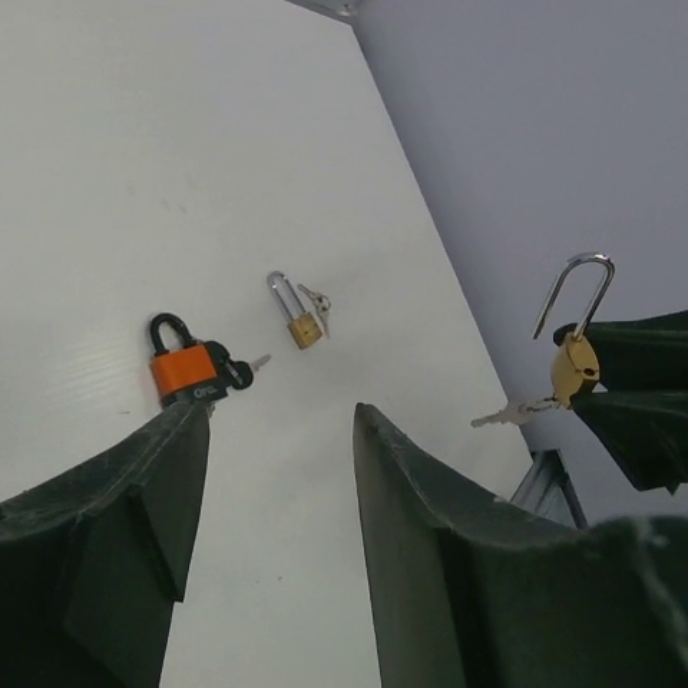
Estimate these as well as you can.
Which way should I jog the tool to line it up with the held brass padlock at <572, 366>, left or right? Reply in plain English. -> From the hand's current position, the held brass padlock at <572, 366> is to the right.
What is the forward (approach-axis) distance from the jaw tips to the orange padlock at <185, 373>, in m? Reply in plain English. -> Measured along the approach axis, the fingertips are short of the orange padlock at <185, 373> by 0.146 m.
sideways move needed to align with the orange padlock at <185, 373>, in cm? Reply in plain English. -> To line the gripper up with the orange padlock at <185, 373>, it needs to move 7.2 cm to the left.
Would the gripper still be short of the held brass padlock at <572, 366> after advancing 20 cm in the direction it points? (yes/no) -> no
